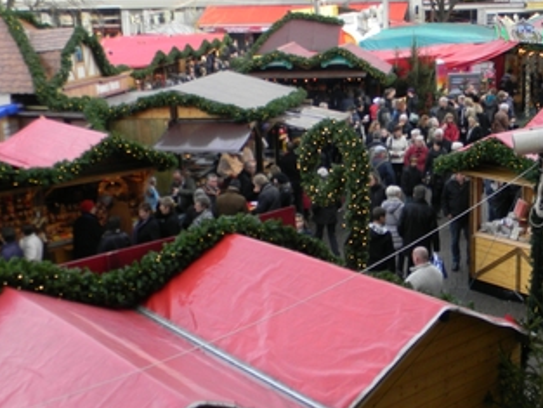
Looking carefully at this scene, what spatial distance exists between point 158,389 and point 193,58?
22256 mm

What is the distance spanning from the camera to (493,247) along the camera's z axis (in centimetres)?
1047

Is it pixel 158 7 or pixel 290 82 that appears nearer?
pixel 290 82

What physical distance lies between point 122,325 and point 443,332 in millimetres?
2242

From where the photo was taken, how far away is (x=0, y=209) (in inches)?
458

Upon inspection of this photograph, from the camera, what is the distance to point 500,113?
668 inches

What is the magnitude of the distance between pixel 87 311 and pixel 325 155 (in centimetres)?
1061

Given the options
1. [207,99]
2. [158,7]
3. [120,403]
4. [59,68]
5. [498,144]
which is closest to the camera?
[120,403]

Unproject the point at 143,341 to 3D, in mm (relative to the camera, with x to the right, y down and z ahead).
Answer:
(-846, 908, 5456)

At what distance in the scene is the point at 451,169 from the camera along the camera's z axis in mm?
10461

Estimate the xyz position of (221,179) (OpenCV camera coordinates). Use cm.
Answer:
(-84, -41, 1366)

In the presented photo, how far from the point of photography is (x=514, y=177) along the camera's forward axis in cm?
997

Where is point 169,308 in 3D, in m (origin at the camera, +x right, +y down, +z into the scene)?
(-0.77, 0.79, 6.21)

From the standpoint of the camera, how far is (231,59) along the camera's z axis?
25530 mm

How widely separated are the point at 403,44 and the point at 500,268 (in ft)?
64.3

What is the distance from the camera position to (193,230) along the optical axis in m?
6.66

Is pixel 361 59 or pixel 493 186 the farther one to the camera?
pixel 361 59

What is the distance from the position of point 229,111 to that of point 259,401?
10.3 metres

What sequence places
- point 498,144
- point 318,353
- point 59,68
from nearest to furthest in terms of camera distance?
1. point 318,353
2. point 498,144
3. point 59,68

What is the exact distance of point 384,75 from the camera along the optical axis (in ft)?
71.7

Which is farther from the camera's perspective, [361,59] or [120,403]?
[361,59]

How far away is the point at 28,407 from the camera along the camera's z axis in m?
4.30

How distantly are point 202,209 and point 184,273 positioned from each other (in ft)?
13.0
